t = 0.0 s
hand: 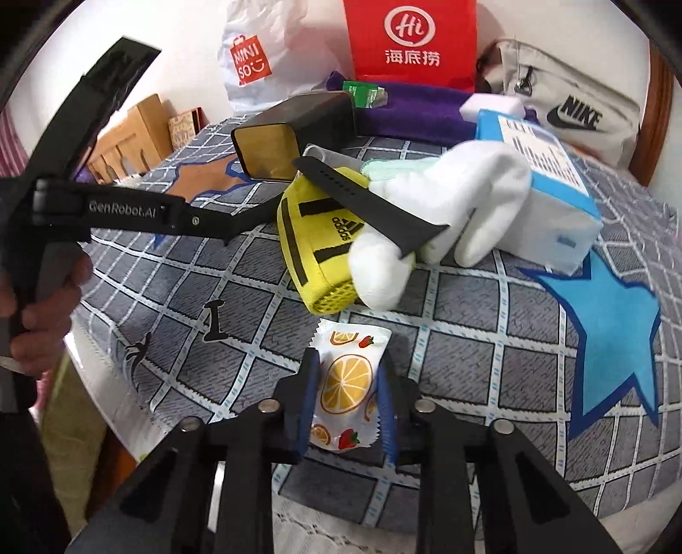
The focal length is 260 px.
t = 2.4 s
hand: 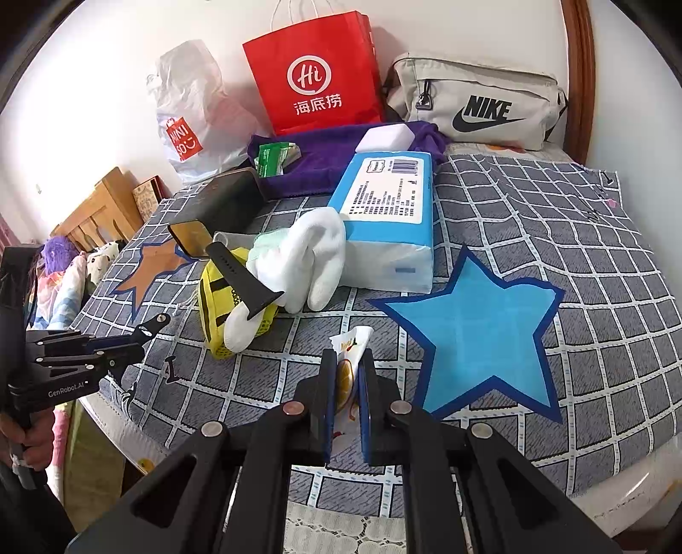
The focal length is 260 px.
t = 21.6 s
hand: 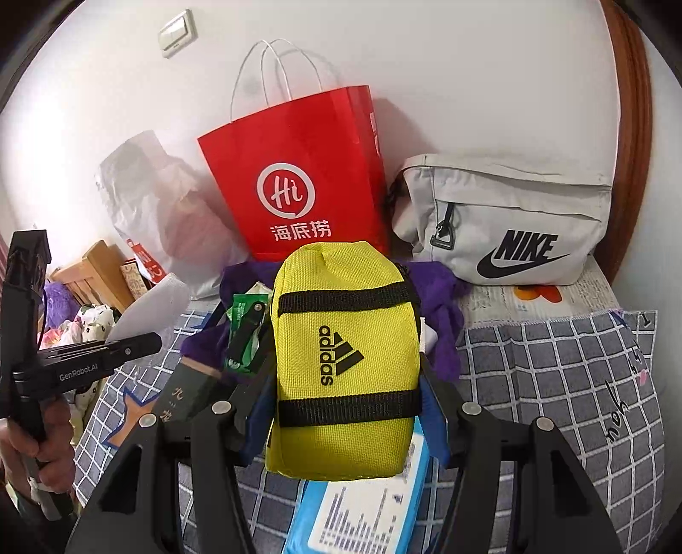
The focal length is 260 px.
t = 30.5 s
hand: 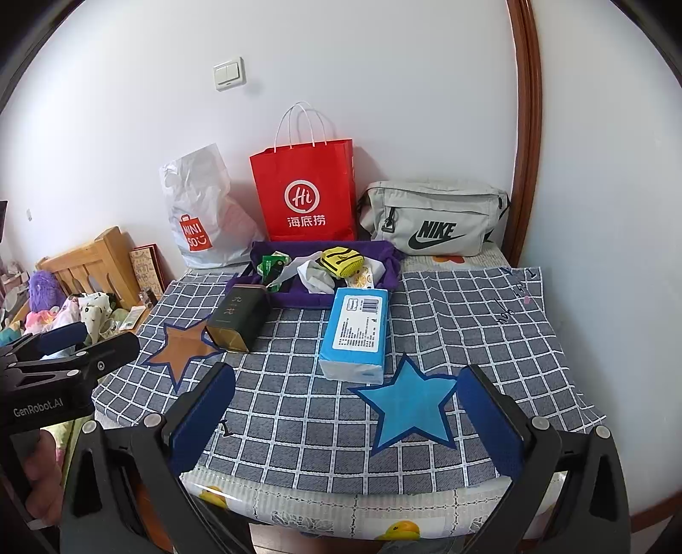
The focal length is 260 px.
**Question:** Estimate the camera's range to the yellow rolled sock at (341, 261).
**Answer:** 51.2 centimeters

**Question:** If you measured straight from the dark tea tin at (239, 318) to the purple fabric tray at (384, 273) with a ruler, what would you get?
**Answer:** 29.5 centimeters

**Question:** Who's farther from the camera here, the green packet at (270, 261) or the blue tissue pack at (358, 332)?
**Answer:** The green packet

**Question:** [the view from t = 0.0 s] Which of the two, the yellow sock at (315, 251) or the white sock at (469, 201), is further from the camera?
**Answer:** The yellow sock

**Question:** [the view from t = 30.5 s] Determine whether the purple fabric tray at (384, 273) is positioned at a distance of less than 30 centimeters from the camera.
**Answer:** No

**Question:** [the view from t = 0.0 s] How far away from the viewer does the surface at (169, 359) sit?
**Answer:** 13.2 centimeters

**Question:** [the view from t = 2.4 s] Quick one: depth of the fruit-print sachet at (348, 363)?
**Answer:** 11.4 centimeters

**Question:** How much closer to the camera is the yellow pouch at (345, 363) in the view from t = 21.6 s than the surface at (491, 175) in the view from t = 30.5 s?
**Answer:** 52.8 centimeters

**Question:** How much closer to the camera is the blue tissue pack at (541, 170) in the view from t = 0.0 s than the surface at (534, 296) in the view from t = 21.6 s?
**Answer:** 19.0 centimeters

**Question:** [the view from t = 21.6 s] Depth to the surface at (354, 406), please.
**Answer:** 8.7 centimeters

